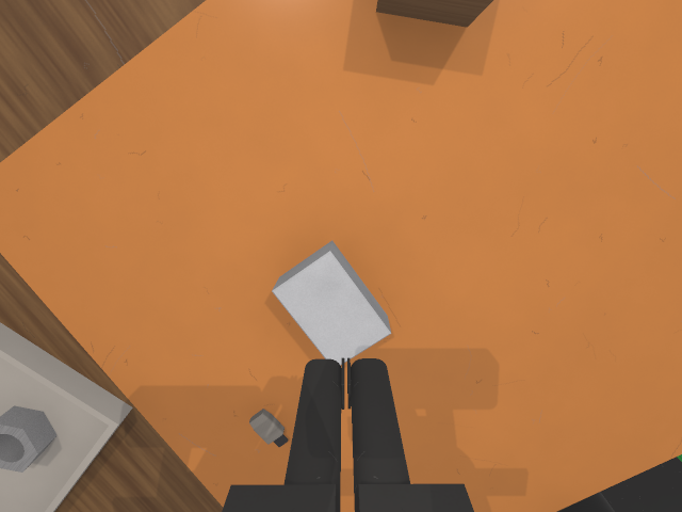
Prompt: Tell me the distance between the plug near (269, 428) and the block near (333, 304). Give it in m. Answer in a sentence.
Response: My estimate is 0.100 m.

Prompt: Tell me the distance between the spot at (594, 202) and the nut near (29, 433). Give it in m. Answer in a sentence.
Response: My estimate is 0.352 m.

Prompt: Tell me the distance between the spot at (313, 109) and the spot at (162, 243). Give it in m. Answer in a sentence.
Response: My estimate is 0.113 m.

